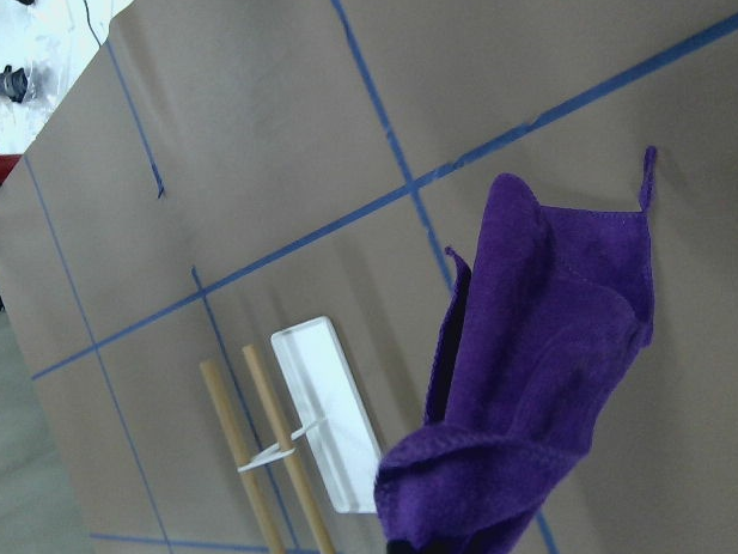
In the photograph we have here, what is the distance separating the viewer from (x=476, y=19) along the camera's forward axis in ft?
1.51

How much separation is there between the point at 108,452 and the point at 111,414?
114mm

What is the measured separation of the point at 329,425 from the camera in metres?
0.69

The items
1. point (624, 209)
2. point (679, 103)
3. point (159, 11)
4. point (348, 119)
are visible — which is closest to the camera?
point (679, 103)

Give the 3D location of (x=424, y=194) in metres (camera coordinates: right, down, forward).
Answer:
(0.053, -0.080, 0.532)

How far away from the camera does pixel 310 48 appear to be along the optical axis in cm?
57.9

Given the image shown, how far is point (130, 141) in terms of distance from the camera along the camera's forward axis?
2.727 ft

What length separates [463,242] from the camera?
0.52 meters

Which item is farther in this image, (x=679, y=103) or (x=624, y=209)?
(x=624, y=209)

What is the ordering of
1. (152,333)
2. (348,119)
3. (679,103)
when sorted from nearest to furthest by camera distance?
(679,103) → (348,119) → (152,333)

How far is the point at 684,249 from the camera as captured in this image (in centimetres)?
40.3

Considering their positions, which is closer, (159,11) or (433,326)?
(433,326)

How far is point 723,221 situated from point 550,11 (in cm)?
20.2

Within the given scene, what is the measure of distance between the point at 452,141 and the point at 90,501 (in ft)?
4.06

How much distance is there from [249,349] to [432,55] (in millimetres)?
345

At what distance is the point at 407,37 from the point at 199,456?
73.3 cm

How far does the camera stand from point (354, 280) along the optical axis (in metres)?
0.61

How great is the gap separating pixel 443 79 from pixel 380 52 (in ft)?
0.24

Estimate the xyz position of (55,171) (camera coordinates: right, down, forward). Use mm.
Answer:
(-573, -193, 1010)

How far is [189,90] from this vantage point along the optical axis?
0.72 m

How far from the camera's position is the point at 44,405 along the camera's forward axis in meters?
1.32

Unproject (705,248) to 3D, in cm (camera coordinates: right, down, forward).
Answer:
(24.1, -2.1, 39.5)

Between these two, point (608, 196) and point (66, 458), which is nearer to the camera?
point (608, 196)
